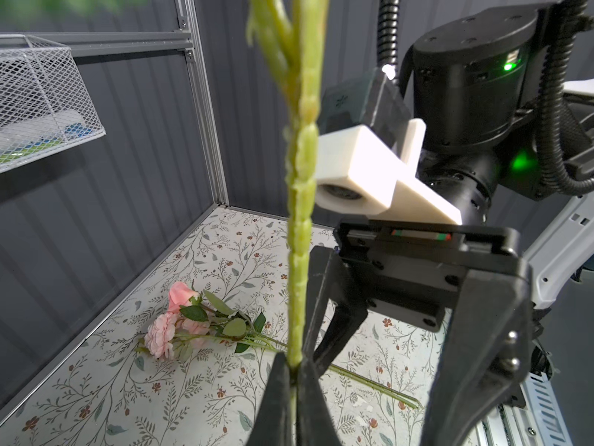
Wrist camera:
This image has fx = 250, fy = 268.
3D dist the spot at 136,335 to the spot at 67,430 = 15 cm
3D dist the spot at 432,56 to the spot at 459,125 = 4 cm
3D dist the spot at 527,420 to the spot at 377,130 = 56 cm
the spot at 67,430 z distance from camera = 38 cm
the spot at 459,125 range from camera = 14 cm
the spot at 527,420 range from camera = 40 cm
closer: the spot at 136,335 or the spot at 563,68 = the spot at 563,68
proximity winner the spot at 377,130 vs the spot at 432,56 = the spot at 377,130
